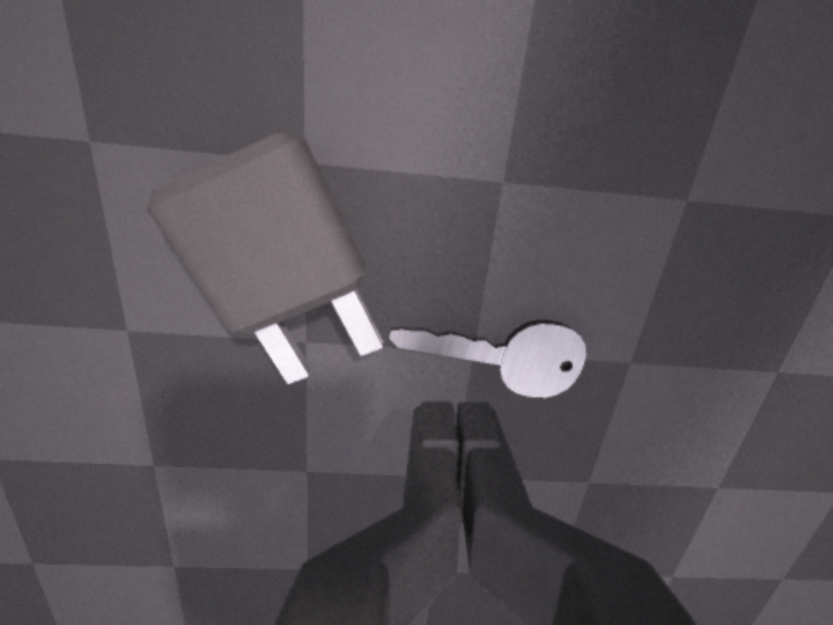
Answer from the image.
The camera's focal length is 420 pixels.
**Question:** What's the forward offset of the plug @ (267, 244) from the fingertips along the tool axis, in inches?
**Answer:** 0.3in

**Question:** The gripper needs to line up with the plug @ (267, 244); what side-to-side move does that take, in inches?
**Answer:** 1.7in to the left

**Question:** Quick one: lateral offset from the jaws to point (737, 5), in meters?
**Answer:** 0.062m to the right

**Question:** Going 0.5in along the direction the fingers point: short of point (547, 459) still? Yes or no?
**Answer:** Yes

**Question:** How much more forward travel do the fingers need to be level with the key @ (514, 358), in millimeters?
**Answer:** 24mm

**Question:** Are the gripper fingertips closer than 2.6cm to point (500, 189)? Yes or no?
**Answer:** No

